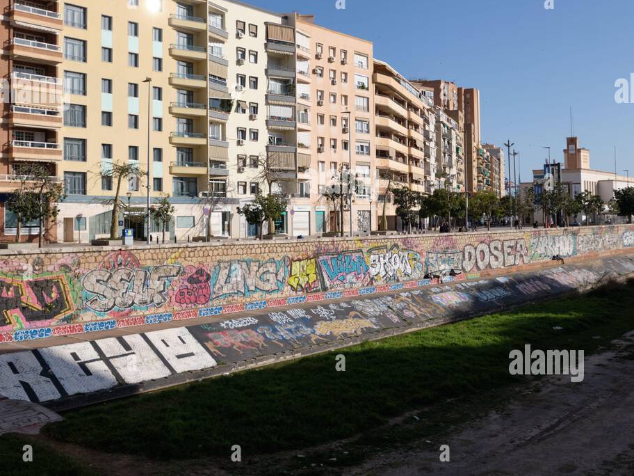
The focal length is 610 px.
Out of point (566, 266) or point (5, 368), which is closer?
point (5, 368)

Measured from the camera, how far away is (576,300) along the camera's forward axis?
53.1 m

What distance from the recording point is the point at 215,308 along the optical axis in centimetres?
3657

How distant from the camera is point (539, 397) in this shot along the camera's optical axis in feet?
82.7

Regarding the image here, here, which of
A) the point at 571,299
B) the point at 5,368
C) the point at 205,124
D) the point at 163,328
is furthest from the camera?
the point at 205,124

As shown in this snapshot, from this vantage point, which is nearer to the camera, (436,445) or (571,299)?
(436,445)

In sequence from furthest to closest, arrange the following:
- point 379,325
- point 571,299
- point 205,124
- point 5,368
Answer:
point 205,124 → point 571,299 → point 379,325 → point 5,368

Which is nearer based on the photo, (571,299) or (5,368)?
(5,368)

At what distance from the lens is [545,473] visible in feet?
55.4

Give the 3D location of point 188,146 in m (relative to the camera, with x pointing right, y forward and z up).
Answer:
(-14.67, 70.24, 10.45)

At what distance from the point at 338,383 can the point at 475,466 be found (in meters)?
9.18

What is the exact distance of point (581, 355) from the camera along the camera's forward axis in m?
33.0

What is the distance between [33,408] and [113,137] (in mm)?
45127

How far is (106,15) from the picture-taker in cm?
6244

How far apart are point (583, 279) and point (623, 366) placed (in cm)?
3844

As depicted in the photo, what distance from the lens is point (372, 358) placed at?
30.8 metres

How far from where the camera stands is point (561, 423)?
859 inches

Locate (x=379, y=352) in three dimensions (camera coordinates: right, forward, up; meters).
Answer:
(3.24, 31.92, -5.91)

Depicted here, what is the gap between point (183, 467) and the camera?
17.8m

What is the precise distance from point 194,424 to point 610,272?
217 ft

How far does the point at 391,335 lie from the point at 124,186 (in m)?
37.3

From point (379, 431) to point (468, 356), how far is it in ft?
38.2

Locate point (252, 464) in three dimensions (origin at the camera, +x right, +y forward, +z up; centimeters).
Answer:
(-188, 1819, -657)
